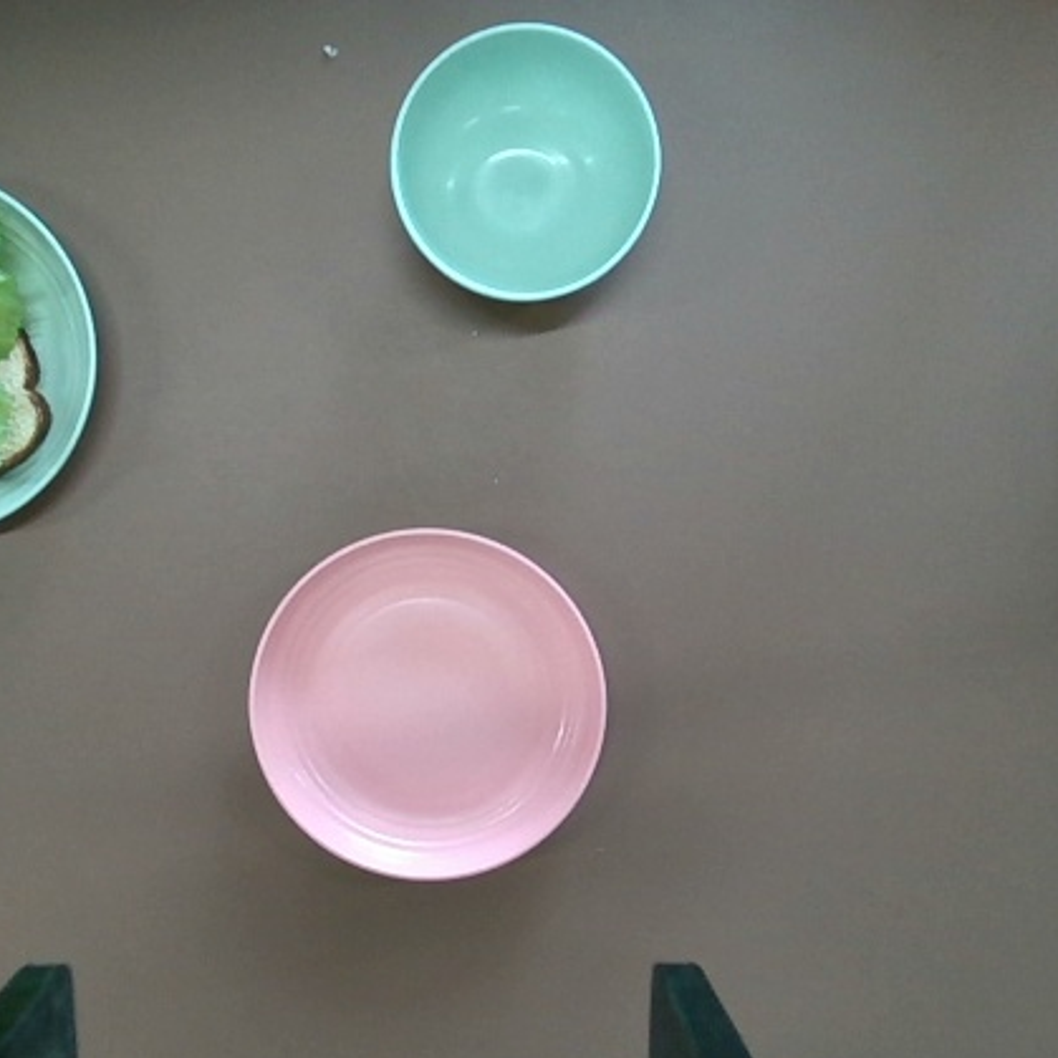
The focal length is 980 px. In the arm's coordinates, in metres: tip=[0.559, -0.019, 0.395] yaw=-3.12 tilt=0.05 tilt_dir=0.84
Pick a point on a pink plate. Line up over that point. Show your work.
Pink plate: at (427, 680)
Where the gripper would land: (432, 640)
Offset right in the image ≈ -0.004 m
Offset up in the image ≈ -0.024 m
Image right, in the arm's axes = (cos(yaw), sin(yaw)) = (cos(-3.12), sin(-3.12)) = (-1.000, -0.022)
Image up, in the arm's axes = (-sin(yaw), cos(yaw)) = (0.022, -1.000)
Move = offset right · image right + offset up · image up = -0.004 · (-1.000, -0.022) + (-0.024) · (0.022, -1.000) = (0.003, 0.024) m
New position = tip + move = (0.559, -0.019) + (0.003, 0.024) = (0.562, 0.005) m
Length of the move = √(0.003² + 0.024²) = 0.024 m
Lined up to begin with (within 0.02 m)? 0.024 ≥ 0.02, so no
